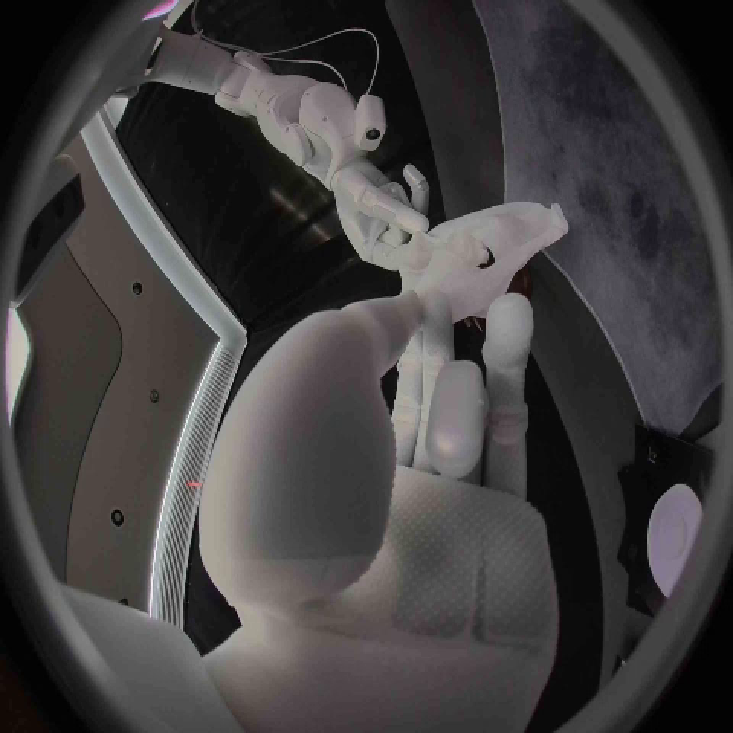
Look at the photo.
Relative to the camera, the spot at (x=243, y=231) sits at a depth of 994 mm.
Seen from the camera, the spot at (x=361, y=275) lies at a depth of 1135 mm.
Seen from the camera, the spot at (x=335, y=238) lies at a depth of 1083 mm.
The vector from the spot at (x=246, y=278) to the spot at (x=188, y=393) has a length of 727 mm.
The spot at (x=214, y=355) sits 1231 mm from the camera.
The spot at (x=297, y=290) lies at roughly 1292 mm from the camera.
